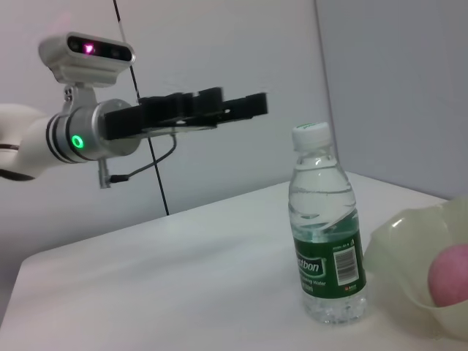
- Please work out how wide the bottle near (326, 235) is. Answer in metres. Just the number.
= 0.059
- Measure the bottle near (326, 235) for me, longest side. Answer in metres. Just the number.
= 0.177
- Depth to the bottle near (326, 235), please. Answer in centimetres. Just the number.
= 37.1
